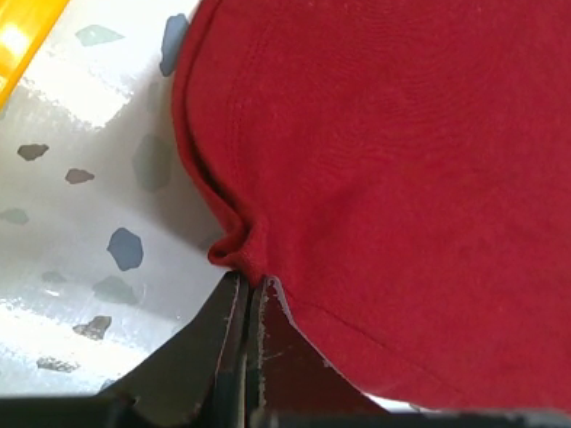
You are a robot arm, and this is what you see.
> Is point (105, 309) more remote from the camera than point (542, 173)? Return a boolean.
False
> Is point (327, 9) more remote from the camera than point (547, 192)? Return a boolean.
False
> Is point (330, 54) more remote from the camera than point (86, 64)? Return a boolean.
True
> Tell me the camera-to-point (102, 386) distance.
20 cm
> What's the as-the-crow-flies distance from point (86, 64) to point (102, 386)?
11 cm
